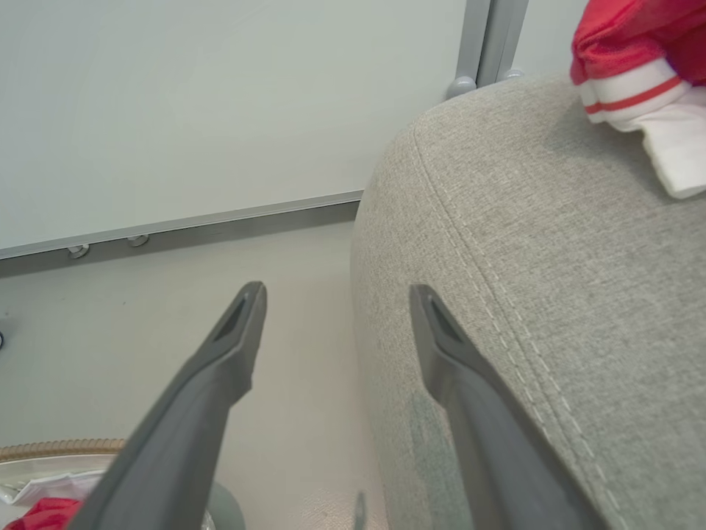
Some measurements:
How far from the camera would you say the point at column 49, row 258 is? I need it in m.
0.63 metres.

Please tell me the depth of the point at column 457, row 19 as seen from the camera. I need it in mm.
439 millimetres or so.

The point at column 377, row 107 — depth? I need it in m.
It's 0.50 metres away.

